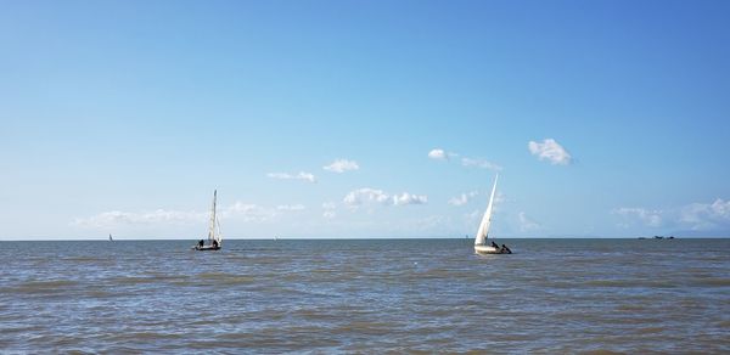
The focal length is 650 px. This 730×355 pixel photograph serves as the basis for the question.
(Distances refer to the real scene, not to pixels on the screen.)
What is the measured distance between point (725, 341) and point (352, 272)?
3982 cm

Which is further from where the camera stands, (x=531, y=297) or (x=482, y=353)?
(x=531, y=297)

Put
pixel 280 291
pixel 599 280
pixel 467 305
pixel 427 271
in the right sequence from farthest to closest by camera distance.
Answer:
pixel 427 271, pixel 599 280, pixel 280 291, pixel 467 305

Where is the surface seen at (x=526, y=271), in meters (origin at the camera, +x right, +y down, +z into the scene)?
(14.99, 8.77, 60.31)

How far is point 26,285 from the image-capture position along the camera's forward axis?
153 feet

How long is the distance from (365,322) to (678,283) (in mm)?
28948

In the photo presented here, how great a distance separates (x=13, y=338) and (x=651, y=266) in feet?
209

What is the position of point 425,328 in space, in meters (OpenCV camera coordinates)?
(2.24, 5.63, 24.12)

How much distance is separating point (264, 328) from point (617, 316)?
14853 millimetres

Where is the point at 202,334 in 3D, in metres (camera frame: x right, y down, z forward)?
(-5.73, 5.56, 22.91)

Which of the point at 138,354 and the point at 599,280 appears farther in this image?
the point at 599,280

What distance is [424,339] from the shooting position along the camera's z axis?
2188cm

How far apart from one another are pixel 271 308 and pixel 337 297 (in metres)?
5.76

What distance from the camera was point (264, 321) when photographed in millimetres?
26266

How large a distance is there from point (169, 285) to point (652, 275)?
3890 centimetres

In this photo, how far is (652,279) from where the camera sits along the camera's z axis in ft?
164

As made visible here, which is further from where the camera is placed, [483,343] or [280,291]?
[280,291]

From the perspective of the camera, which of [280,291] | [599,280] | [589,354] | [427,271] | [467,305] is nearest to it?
[589,354]

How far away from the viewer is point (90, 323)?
25688mm

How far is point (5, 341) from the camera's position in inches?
853

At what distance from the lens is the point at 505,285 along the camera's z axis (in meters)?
43.9

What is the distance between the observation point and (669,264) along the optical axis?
75.2 metres

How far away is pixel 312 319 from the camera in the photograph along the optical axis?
88.2 ft
